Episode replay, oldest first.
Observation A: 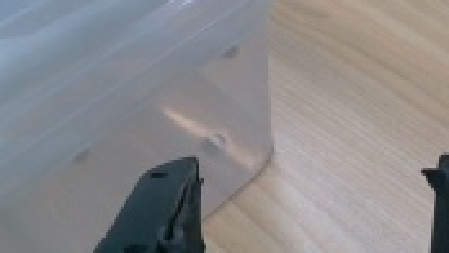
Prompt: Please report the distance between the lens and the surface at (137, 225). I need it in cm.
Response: 8.1 cm

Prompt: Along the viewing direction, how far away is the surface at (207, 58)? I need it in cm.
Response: 18.1 cm

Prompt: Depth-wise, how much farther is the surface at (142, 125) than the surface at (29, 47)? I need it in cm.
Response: 3.4 cm

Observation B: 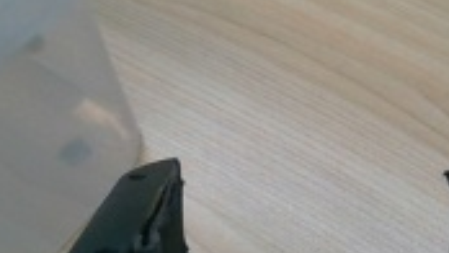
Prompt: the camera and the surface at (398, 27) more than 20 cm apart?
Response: yes

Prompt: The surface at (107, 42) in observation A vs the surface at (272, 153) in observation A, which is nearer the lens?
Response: the surface at (107, 42) in observation A

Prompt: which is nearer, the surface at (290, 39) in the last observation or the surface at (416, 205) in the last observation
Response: the surface at (416, 205) in the last observation

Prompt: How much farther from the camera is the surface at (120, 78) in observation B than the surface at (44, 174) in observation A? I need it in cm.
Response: 10.4 cm

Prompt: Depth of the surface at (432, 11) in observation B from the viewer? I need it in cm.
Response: 26.4 cm

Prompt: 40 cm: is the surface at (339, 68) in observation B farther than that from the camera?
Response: no

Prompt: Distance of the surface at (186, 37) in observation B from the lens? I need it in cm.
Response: 27.3 cm

